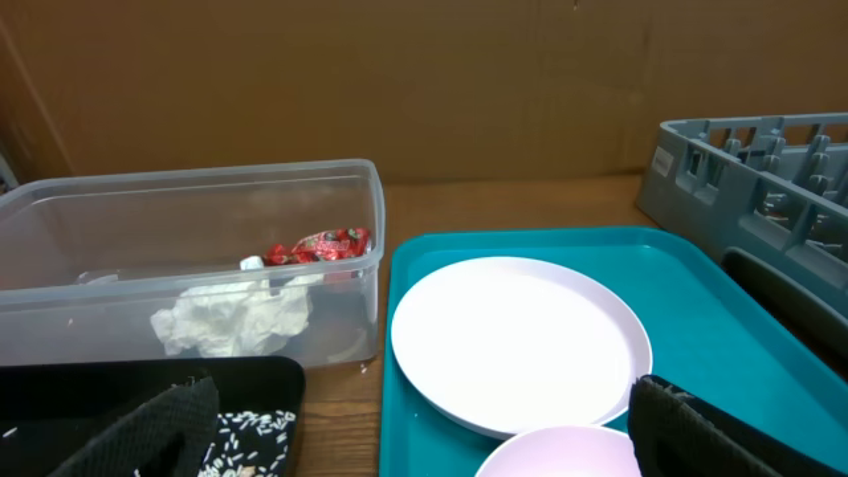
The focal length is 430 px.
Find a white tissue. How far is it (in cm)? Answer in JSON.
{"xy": [228, 319], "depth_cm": 27.9}
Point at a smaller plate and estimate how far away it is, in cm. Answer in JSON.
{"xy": [522, 346], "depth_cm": 32.9}
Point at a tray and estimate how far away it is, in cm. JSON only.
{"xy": [729, 355], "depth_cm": 32.2}
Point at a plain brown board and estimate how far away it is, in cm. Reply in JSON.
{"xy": [455, 90], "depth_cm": 55.8}
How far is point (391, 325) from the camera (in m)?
0.328
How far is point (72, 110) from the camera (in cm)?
56.4
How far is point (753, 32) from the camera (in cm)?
53.9
